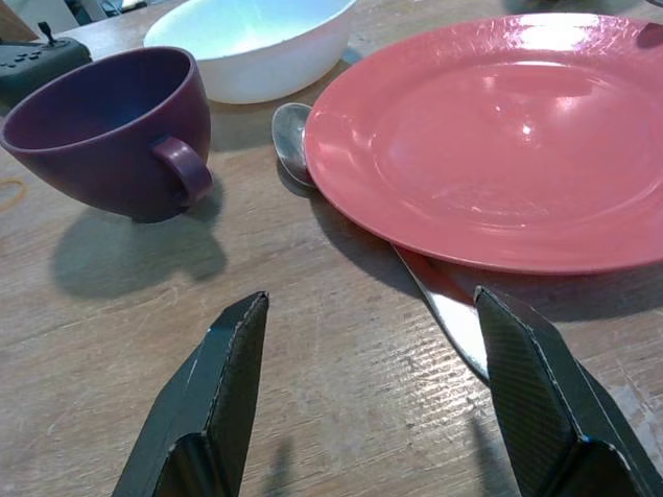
<question>distance camera the purple cup @ (111, 134)
Give it in centimetres.</question>
<answer>17.6</answer>
<question>please estimate depth for the point at (294, 353)
Give it in centimetres.</question>
<answer>16.3</answer>
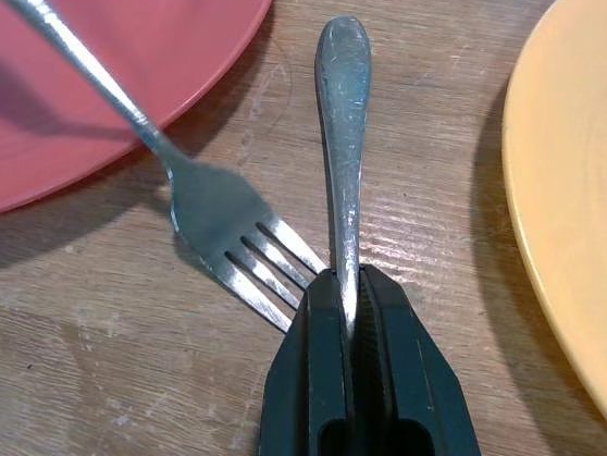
<question>distance camera the fork @ (203, 202)
Give it in centimetres.</question>
<answer>11.3</answer>
<question>please estimate depth for the point at (437, 330)
Give it in centimetres.</question>
<answer>11.1</answer>
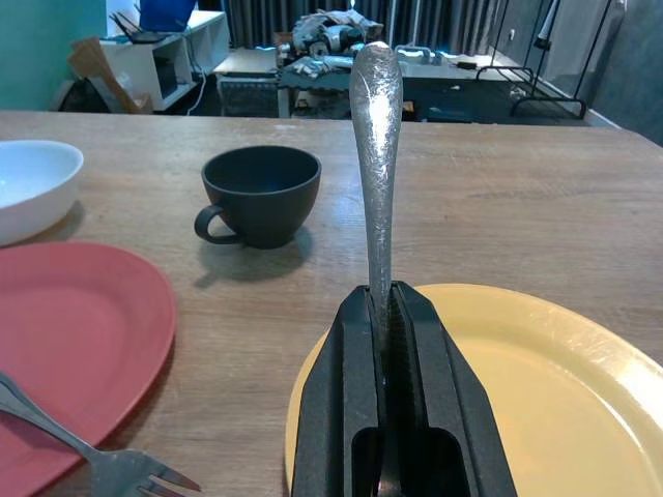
<question>distance camera the utensil @ (375, 144)
Give it in centimetres.</question>
<answer>11.7</answer>
<question>please estimate depth for the yellow plate @ (539, 383)
Give it in centimetres.</question>
<answer>23.6</answer>
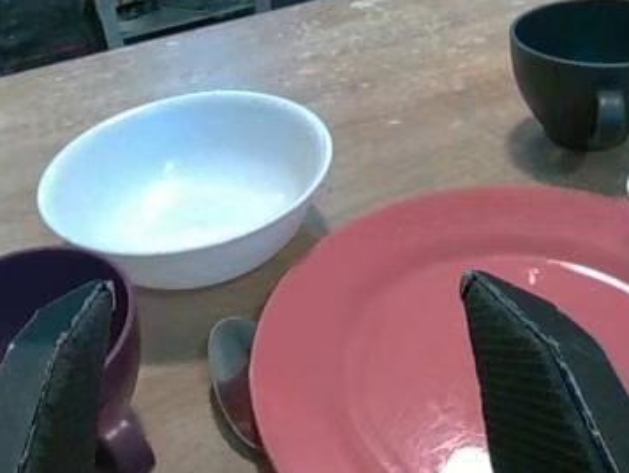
<question>distance camera the point at (610, 55)
Give it in centimetres.</question>
<answer>46.9</answer>
<question>please estimate depth for the point at (610, 300)
Give it in centimetres.</question>
<answer>33.4</answer>
